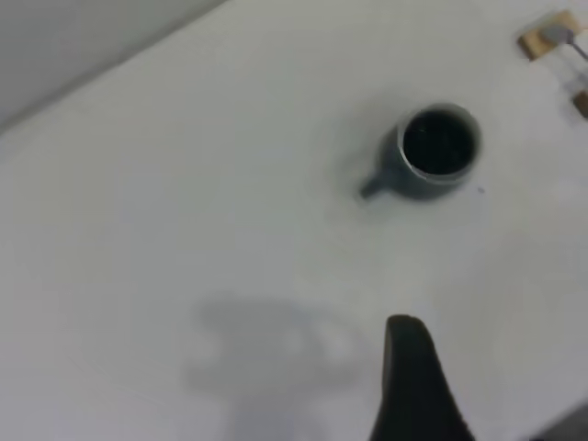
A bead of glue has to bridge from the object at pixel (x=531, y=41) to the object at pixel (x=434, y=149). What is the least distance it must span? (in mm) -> 140
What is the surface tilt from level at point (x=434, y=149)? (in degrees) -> 25
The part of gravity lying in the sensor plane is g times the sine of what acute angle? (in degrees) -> 9
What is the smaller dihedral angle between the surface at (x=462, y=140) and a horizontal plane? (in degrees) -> 49
